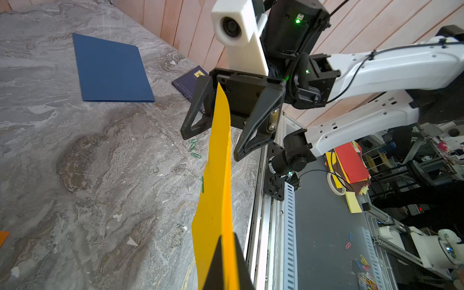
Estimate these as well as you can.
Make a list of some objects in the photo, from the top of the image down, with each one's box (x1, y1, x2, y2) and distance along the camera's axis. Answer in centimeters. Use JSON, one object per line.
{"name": "dark blue notebook", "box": [73, 33, 155, 102], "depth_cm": 41.1}
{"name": "dark blue notebook", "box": [172, 65, 208, 113], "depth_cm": 50.6}
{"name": "red folder", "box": [335, 142, 369, 183], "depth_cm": 73.5}
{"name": "yellow sticky note", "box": [345, 191, 362, 213], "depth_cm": 62.3}

